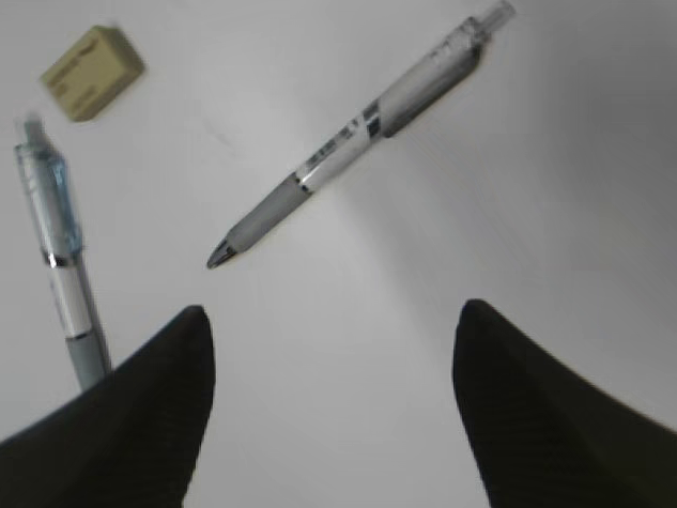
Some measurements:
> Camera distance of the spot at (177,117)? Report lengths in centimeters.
20.9
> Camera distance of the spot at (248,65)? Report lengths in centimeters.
19.9
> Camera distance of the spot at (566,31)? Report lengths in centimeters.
18.1
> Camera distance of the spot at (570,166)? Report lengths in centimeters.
19.3
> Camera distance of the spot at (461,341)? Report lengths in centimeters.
11.5
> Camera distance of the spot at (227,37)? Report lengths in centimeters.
19.8
